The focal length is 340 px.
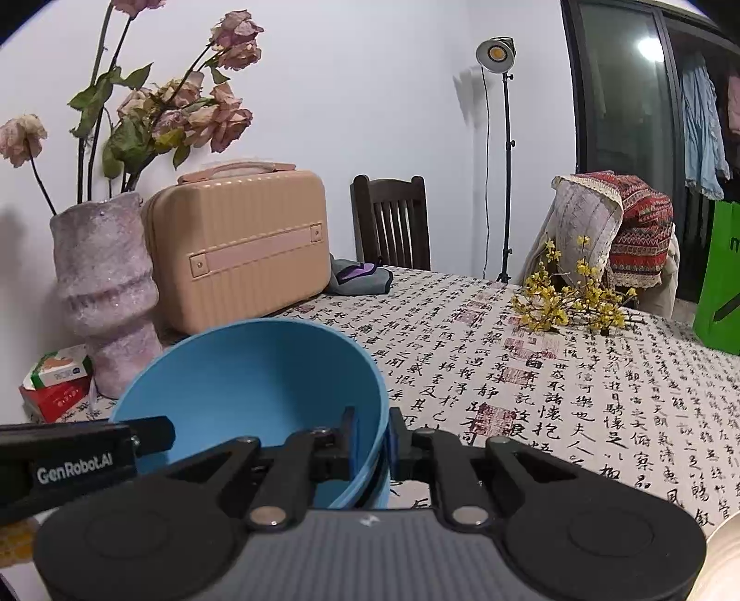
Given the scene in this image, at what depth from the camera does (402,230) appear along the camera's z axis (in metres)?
1.172

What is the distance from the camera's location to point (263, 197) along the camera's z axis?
0.496m

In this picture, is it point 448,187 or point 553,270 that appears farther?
point 448,187

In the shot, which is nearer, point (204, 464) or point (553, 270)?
point (204, 464)

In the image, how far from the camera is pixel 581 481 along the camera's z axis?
62 mm

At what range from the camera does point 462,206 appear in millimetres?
1729

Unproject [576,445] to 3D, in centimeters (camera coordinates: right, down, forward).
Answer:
(19.6, 10.7, 27.4)

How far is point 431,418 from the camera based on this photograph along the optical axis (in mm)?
332

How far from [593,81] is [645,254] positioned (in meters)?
1.366

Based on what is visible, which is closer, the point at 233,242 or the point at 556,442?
the point at 556,442

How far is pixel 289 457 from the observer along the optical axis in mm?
83

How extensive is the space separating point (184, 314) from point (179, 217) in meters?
0.139

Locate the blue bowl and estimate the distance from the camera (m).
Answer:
(259, 379), 0.212 m

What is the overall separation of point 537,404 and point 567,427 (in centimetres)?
4.7

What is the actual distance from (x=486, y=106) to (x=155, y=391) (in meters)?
2.011

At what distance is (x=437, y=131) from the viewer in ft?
4.436

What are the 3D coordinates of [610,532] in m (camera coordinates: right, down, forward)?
(0.043, 0.036, 0.043)

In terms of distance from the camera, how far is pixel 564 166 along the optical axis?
1.534 meters
